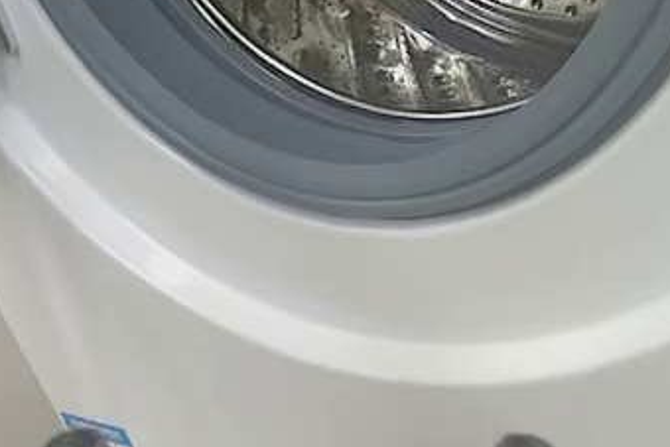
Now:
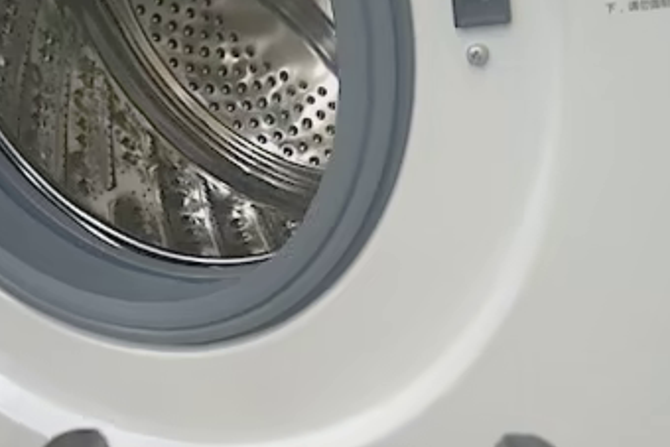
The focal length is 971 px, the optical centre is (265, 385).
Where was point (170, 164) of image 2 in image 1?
[363, 10]
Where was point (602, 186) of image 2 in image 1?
out of view
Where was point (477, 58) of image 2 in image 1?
out of view
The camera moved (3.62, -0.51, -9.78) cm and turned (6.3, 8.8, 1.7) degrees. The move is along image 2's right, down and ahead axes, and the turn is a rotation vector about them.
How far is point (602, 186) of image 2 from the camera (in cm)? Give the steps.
Match in image 1: out of view, so can't triangulate
Depth by eye ~ 37.1 cm
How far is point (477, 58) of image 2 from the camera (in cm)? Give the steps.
Match in image 1: out of view, so can't triangulate
Depth by eye ~ 38.1 cm
